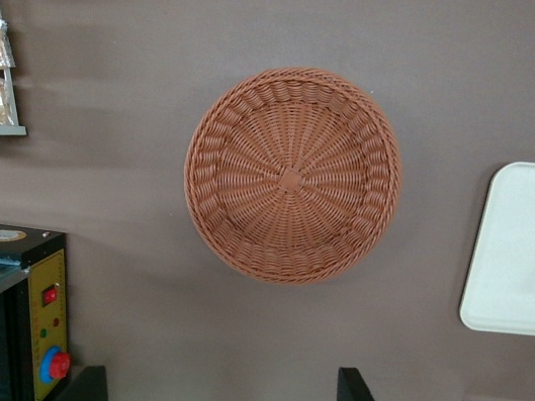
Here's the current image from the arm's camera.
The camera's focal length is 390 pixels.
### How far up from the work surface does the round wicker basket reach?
0.061 metres

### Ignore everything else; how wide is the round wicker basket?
0.288 metres

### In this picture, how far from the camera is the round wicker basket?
0.572 metres

